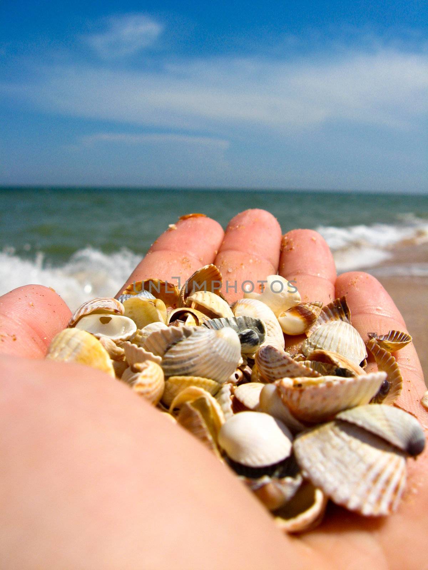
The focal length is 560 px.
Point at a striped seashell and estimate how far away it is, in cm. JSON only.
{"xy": [352, 467], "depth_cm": 12.6}
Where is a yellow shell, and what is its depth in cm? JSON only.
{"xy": [80, 350], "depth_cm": 14.4}
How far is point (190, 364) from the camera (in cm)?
15.2
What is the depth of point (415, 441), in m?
0.13
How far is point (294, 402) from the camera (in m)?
0.14
